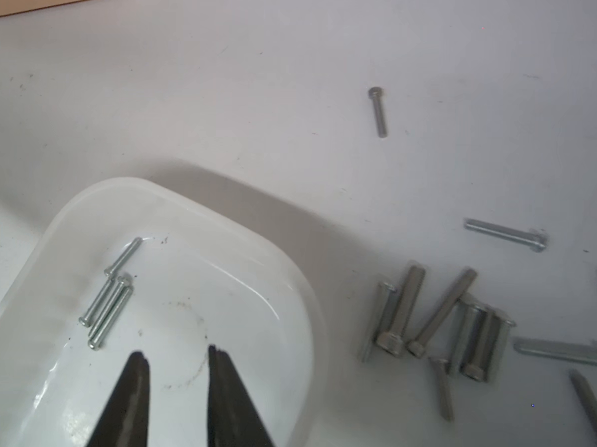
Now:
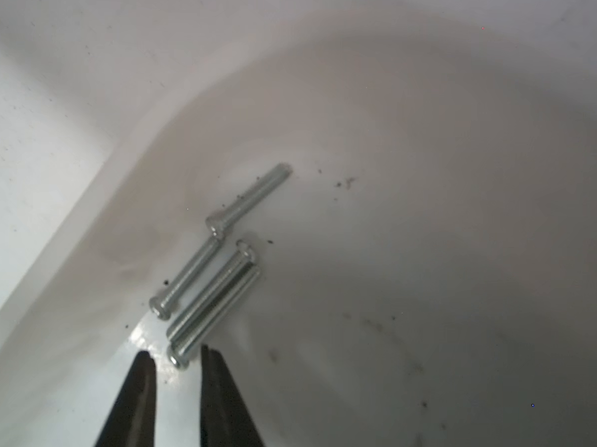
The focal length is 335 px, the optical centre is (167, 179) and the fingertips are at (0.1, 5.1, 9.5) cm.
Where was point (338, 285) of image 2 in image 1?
[165, 289]
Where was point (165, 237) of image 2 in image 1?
[83, 281]
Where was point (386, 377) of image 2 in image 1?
[189, 328]
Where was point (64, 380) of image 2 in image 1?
[34, 376]
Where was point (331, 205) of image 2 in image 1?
[160, 252]
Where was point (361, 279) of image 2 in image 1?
[174, 284]
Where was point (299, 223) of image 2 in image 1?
[146, 263]
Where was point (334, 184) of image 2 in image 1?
[160, 242]
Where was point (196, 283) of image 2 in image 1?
[102, 304]
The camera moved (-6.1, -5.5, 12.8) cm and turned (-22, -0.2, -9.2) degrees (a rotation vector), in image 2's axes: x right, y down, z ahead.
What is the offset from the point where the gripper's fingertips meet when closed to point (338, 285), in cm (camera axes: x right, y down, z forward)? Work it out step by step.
In image 1: (165, 289)
Lens distortion: small
Corrected for the turn = (165, 289) rotated by (22, 0.2, 9.2) degrees = (160, 156)
Disparity in x = 160 - 338 = -178 px
Pixels from centre = 160 - 167 = -7 px
Depth = (focal length · move right - pixels from centre · move ahead) / disparity = (335 · (-6.1) - (-7) · 12.8) / (-178) = (-2043.5 - (-89.6)) / (-178) = -1953.9 / (-178) = 11.0 cm
Right of the camera ≈ 5.6 cm
Down from the camera ≈ 3.2 cm
Offset = (right, down, depth) - fingertips = (5.6, 3.2, 11.0) - (0.1, 5.1, 9.5) = (5.5, -1.9, 1.5) cm
Between the fingers? no
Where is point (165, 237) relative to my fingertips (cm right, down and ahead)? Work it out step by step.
In image 1: (83, 281)
Lens distortion: small, but non-square pixels can throw off triangulation
Depth ≈ 12.5 cm
Right of the camera ≈ -0.1 cm
Down from the camera ≈ 2.0 cm
Offset = (right, down, depth) - fingertips = (-0.1, 2.0, 12.5) - (0.1, 5.1, 9.5) = (-0.2, -3.1, 3.0) cm
Between the fingers? no
